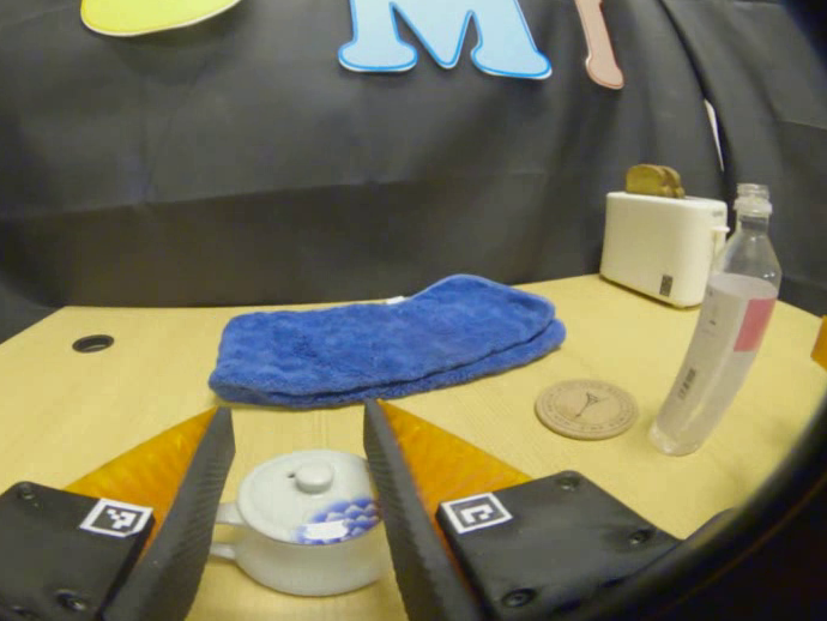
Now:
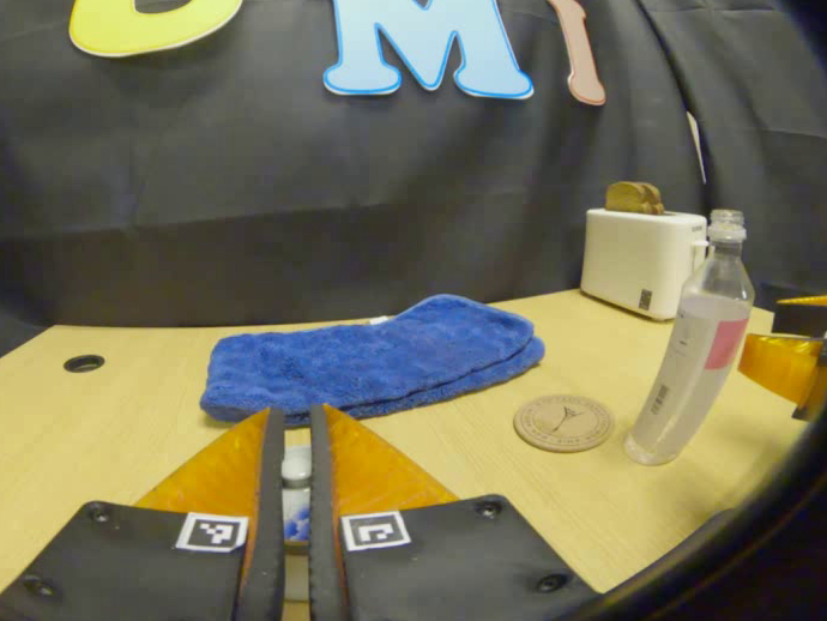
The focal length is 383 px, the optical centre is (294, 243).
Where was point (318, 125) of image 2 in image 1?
[332, 102]
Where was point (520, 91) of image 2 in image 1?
[538, 71]
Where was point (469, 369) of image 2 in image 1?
[489, 351]
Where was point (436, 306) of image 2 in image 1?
[454, 286]
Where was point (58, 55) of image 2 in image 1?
[68, 37]
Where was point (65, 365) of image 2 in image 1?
[73, 345]
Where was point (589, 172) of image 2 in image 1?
[608, 156]
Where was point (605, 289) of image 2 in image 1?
[625, 274]
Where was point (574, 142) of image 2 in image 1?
[593, 124]
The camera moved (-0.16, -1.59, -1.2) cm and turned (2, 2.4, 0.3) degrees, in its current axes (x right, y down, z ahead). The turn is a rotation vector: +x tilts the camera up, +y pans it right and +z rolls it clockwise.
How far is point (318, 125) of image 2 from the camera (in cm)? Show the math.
Match in image 1: (332, 102)
Lens distortion: too large to triangulate
Estimated depth ~ 54.7 cm
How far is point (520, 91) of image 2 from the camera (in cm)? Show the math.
Match in image 1: (538, 71)
Lens distortion: too large to triangulate
Estimated depth ~ 54.0 cm
